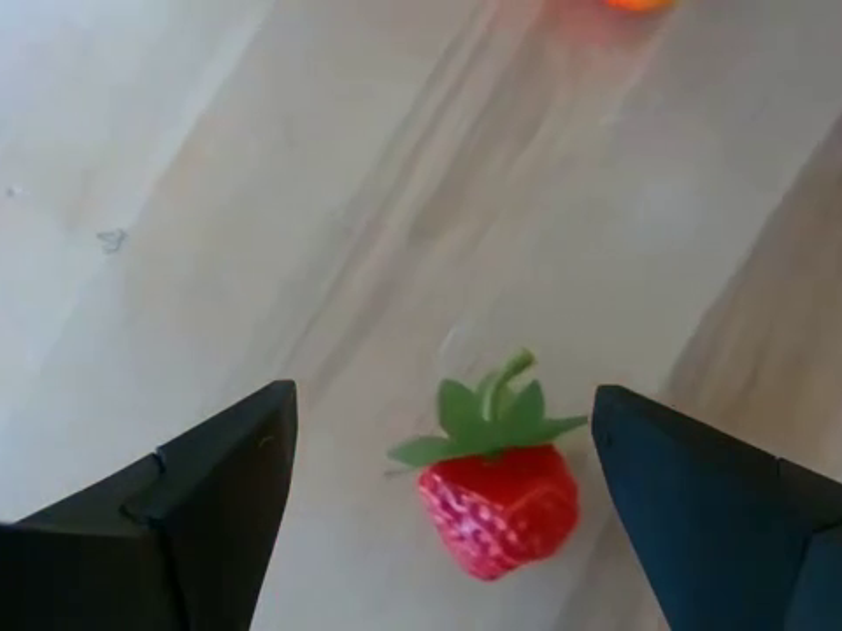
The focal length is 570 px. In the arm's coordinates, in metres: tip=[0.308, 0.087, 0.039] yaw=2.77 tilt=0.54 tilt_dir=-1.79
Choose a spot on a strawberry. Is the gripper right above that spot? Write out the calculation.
Strawberry: pixel (495, 500)
Where the gripper would land: (447, 419)
Gap right in the image ~ 0.009 m
Gap up in the image ~ -0.016 m
Image right, in the arm's axes = (cos(yaw), sin(yaw)) = (cos(2.77), sin(2.77)) = (-0.932, 0.363)
Image up, in the arm's axes = (-sin(yaw), cos(yaw)) = (-0.363, -0.932)
Move = gap right * image right + gap up * image up = 0.009 * (-0.932, 0.363) + (-0.016) * (-0.363, -0.932) = (-0.003, 0.018) m
Goal = tip + move = (0.308, 0.087) + (-0.003, 0.018) = (0.305, 0.105) m
Length of the move = sqrt((-0.003)**2 + 0.018**2) = 0.018 m
Lined up (within 0.02 m)? 0.018 < 0.02, so yes
